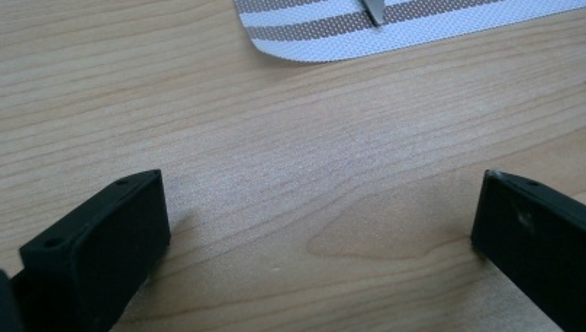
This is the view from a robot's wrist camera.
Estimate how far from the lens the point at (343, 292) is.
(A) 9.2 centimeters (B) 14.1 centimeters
A
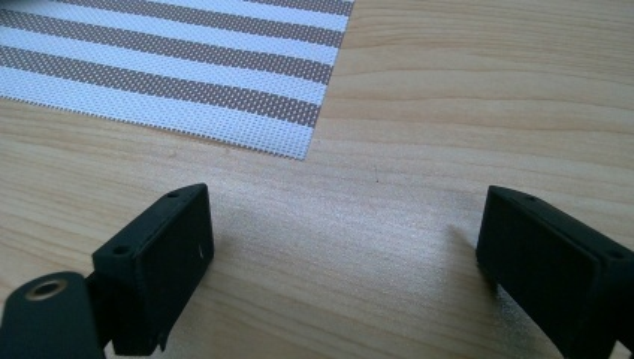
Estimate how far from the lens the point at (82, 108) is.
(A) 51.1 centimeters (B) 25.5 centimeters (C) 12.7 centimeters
C
